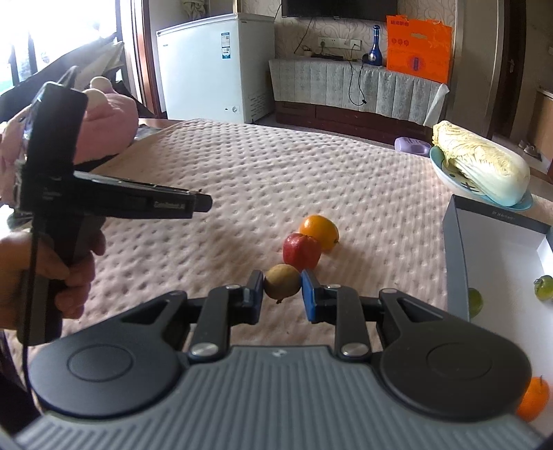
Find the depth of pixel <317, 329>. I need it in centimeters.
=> 18.1 cm.
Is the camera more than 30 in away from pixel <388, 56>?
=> Yes
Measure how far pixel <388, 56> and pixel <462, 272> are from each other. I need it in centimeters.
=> Straight line: 159.5 cm.
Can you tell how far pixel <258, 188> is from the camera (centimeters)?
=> Approximately 33.7 cm.
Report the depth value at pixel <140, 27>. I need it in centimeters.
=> Somewhere near 154.1 cm.
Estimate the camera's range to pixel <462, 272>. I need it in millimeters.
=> 166 mm from the camera.
